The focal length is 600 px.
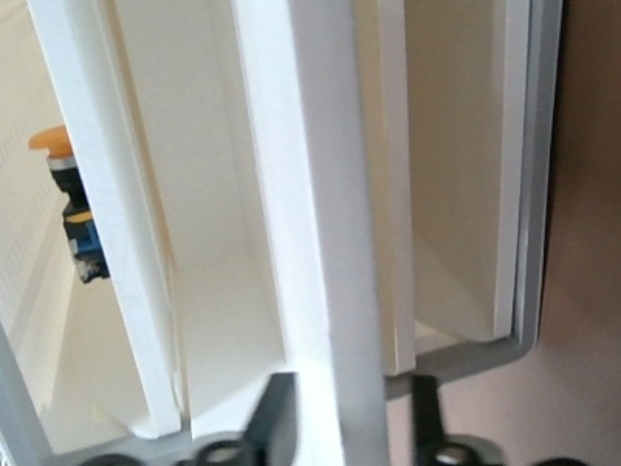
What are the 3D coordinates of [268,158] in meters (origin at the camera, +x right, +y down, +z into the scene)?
(-0.008, -0.016, 0.127)

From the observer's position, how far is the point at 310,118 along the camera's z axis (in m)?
0.113

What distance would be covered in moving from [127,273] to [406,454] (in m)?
0.215

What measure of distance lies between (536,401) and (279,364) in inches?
6.61

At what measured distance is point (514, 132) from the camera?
0.301 metres

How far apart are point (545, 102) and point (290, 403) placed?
0.704 feet

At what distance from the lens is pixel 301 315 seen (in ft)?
0.480

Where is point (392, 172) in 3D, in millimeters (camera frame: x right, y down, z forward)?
(40, -29, 285)

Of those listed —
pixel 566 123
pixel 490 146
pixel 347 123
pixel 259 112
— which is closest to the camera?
pixel 347 123

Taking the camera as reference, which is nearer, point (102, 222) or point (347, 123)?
point (347, 123)

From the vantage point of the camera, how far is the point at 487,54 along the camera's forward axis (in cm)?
30.8

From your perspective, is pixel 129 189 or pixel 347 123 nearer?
pixel 347 123

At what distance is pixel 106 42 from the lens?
265 mm

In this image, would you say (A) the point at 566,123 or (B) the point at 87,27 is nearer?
(B) the point at 87,27

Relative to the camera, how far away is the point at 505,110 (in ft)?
0.974

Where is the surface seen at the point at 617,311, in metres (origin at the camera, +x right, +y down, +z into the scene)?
(0.150, 0.039, 0.279)

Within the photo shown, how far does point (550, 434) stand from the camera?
1.220ft

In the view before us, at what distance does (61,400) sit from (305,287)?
273 mm

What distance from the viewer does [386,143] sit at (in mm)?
278

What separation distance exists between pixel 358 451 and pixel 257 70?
0.293 ft

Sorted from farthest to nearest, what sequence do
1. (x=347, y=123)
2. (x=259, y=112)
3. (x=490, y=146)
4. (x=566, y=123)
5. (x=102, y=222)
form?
(x=490, y=146)
(x=566, y=123)
(x=102, y=222)
(x=259, y=112)
(x=347, y=123)

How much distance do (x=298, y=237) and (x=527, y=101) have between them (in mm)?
215

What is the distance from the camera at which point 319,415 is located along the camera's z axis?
152mm
